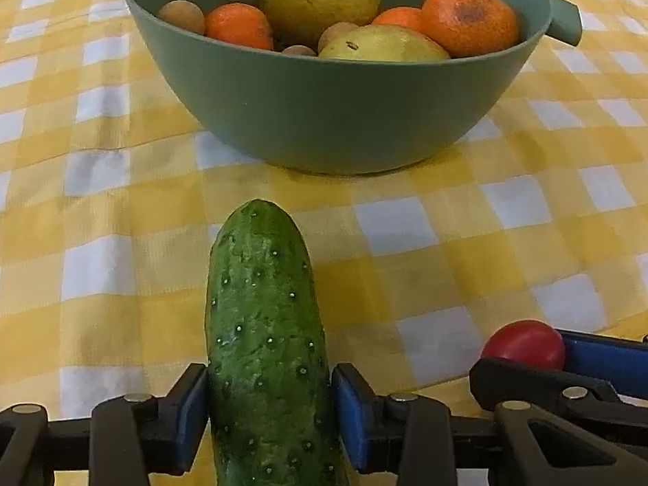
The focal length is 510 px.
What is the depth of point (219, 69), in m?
0.166
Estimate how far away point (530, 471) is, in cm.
6.9
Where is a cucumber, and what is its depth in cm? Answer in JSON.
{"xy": [268, 346], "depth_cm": 13.5}
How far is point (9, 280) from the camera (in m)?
0.196
